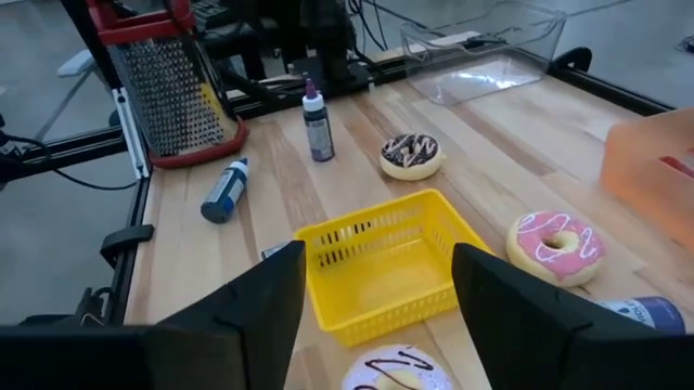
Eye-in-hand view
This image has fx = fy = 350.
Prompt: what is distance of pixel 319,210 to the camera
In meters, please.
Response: 0.447 m

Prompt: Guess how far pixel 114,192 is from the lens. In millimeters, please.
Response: 604 mm

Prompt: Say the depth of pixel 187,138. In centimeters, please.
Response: 55.7 cm

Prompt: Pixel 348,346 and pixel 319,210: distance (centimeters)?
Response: 19.4 cm

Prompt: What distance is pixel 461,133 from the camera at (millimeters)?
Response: 545 mm

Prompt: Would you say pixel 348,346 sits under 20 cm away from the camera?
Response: no

